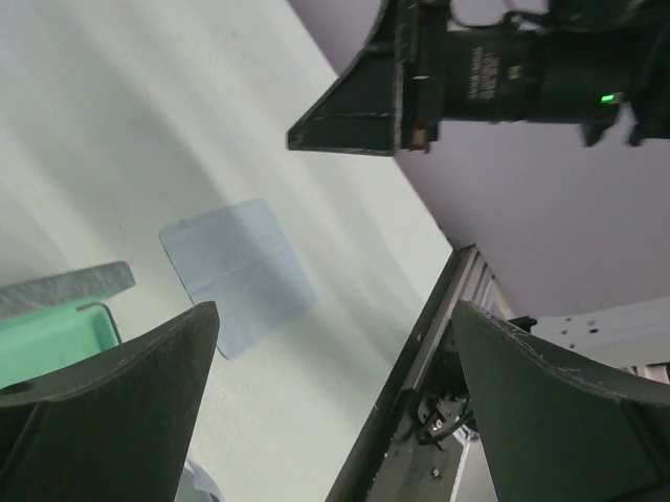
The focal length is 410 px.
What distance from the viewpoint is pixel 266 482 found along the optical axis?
1.144ft

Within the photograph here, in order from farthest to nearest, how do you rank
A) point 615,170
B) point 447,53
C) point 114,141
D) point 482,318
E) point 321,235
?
point 615,170
point 321,235
point 114,141
point 447,53
point 482,318

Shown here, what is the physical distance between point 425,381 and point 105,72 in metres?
0.495

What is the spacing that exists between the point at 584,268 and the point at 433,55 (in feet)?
2.099

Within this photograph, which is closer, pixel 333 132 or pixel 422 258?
pixel 333 132

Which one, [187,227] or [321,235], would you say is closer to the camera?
[187,227]

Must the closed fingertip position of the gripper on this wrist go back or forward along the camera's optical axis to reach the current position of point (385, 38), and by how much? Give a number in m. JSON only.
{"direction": "forward", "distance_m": 0.087}

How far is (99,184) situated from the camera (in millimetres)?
340

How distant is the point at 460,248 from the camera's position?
81.5cm

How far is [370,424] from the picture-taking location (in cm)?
45.5

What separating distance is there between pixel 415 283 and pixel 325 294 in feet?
0.628

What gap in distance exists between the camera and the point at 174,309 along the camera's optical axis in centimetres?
34.7

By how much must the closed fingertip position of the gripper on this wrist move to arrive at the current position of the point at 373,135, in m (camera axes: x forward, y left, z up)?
(0.109, -0.024, 0.093)

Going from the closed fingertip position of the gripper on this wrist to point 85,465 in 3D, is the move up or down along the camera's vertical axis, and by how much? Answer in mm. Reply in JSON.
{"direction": "down", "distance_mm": 20}

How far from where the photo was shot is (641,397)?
0.061 metres

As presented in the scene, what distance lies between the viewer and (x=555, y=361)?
89 millimetres

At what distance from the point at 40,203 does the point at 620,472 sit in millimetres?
367

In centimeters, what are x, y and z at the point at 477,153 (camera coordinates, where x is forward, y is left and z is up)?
(71.0, -24.2, 17.6)

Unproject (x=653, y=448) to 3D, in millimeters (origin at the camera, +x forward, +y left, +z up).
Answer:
(56, -43, -27)

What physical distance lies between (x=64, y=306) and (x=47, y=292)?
0.045 ft

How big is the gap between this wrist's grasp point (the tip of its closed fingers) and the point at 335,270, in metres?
0.356

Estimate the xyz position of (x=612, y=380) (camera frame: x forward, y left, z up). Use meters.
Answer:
(0.076, -0.052, -0.024)

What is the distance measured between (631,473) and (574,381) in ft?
0.057

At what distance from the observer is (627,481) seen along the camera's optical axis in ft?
0.208

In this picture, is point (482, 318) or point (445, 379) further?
point (445, 379)

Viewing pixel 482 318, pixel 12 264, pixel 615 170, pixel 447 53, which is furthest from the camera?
pixel 615 170

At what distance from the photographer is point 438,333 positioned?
59.6cm
